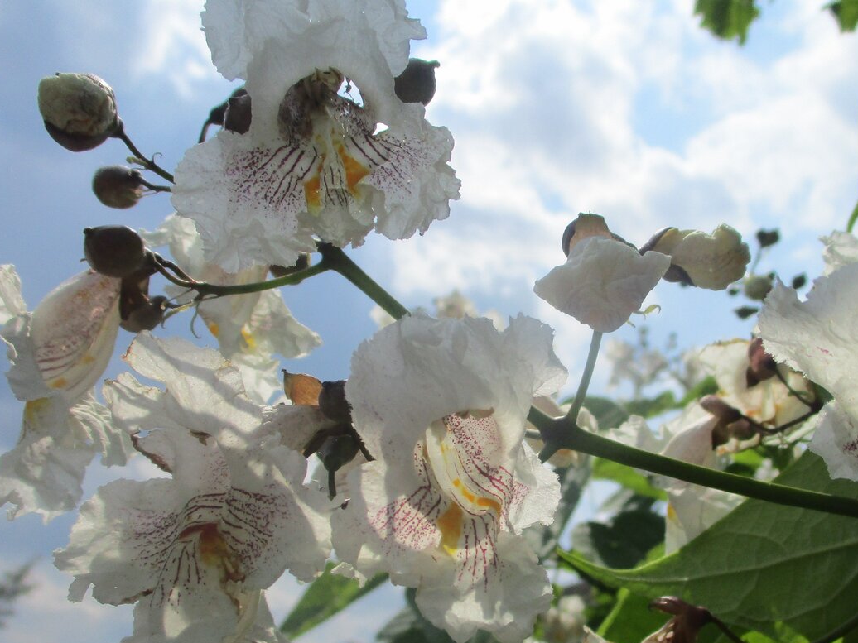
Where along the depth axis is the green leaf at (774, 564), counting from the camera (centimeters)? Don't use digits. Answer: Twenty-three centimetres.
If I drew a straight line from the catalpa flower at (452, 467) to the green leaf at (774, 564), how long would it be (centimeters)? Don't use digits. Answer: Eight centimetres.
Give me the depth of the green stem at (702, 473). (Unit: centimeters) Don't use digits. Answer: Nineteen centimetres.
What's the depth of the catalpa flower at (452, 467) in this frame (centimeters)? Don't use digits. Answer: Eighteen centimetres.
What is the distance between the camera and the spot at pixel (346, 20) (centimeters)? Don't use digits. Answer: Eighteen centimetres.
